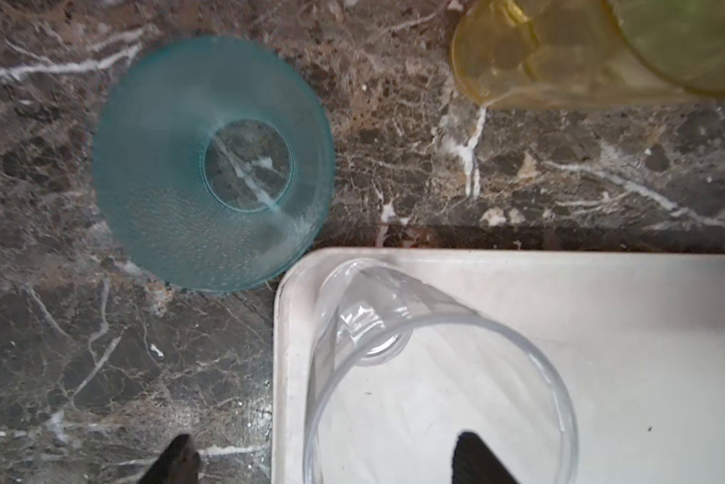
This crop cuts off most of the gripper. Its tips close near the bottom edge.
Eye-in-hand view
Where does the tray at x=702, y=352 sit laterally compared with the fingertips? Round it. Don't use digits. Twenty-six centimetres to the right
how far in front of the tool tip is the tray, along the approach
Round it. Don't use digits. Fifteen centimetres
